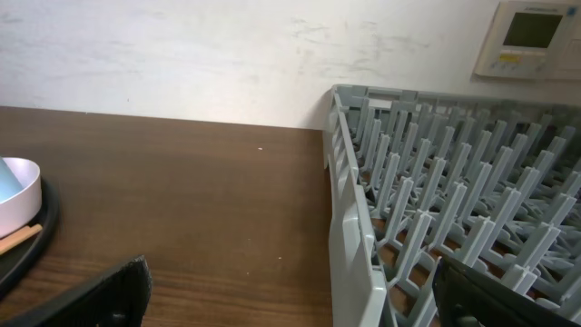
the round black tray near column 19, row 259 distance from fingertips: 0.335 m
